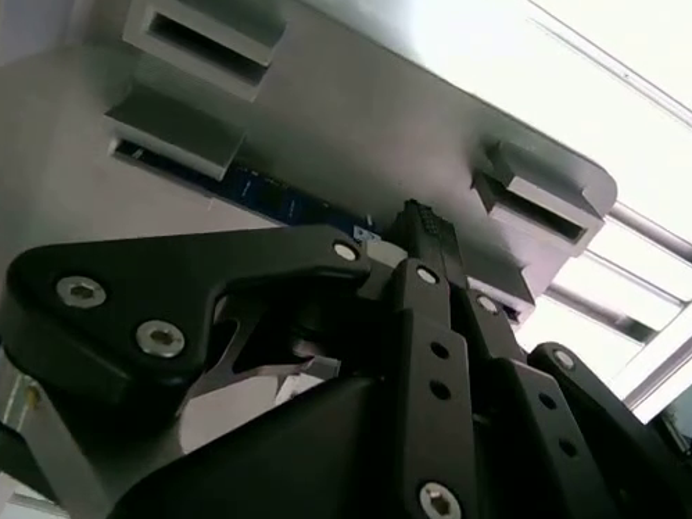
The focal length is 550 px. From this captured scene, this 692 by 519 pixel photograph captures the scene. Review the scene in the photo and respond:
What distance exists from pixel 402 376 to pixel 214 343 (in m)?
0.04

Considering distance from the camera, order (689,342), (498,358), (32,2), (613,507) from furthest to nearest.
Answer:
(689,342), (32,2), (498,358), (613,507)

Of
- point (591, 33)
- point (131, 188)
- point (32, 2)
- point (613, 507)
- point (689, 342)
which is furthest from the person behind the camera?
point (689, 342)

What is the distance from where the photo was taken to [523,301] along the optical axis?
0.18m

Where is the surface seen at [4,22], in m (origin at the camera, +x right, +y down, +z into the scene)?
(-0.076, -0.053, 0.128)

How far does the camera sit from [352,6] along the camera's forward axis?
0.530 feet

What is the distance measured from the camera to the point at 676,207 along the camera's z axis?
0.19 metres

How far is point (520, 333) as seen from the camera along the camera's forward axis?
22.6 cm

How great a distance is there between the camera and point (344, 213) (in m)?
0.19

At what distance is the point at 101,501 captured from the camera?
67mm

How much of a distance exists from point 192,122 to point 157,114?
0.035 ft

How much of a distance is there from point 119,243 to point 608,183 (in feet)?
0.52

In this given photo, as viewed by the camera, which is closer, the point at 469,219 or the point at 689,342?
the point at 469,219

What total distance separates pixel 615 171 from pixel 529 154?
0.113 ft

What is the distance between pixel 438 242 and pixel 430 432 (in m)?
0.09

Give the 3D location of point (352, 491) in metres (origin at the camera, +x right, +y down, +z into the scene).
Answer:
(0.001, 0.030, 0.071)

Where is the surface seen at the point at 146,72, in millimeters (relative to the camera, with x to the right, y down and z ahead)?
(-59, -56, 169)

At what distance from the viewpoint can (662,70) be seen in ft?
0.55

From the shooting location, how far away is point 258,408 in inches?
9.63

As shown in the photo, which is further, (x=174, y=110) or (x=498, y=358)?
(x=174, y=110)

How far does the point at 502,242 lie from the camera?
19.7 centimetres

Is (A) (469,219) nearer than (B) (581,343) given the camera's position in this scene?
Yes

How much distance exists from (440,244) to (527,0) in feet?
0.25
